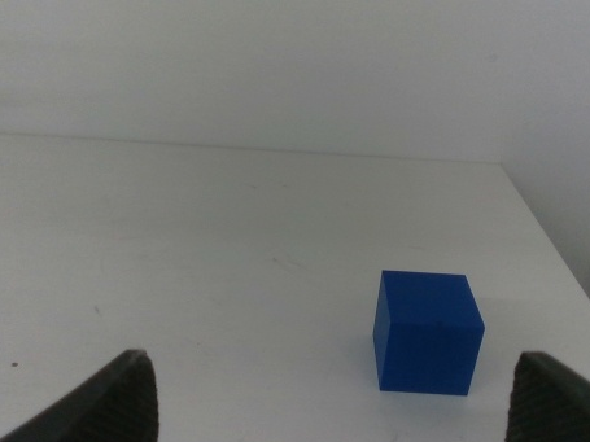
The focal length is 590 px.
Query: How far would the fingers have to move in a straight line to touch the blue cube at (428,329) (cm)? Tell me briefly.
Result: The distance separating the blue cube at (428,329) from the fingertips is 20.6 centimetres.
